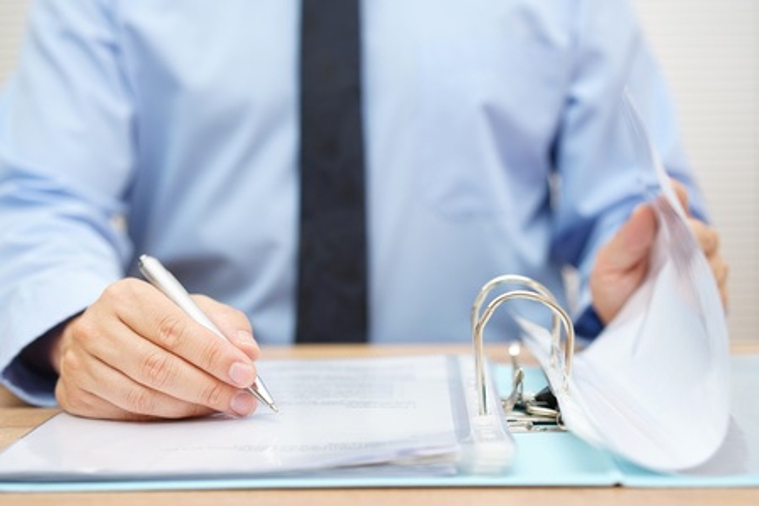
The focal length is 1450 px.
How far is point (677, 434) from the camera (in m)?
0.684
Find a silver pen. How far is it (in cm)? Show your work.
Pixel: (193, 312)
Edge pixels: (142, 255), (279, 410)
Size in pixels = sqrt((279 - 142)^2 + (410 - 255)^2) = 207 px
True size: about 11.5 cm
Distance from the camera = focal length * true size / size in pixels = 1450 * 11.5 / 207 = 80.6 cm
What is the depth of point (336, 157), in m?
1.157
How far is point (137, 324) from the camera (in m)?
0.785
